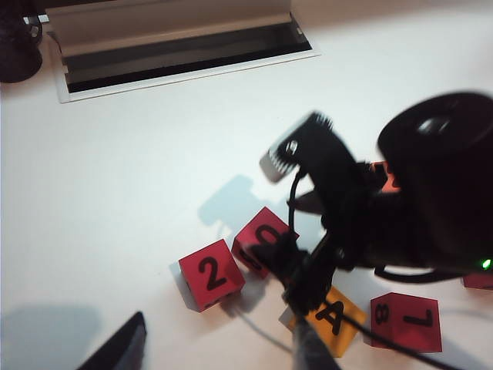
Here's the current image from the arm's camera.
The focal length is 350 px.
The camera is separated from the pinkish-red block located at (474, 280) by 0.41 m.
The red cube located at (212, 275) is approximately 0.05 m in width.
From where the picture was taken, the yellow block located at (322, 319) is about 0.34 m away.
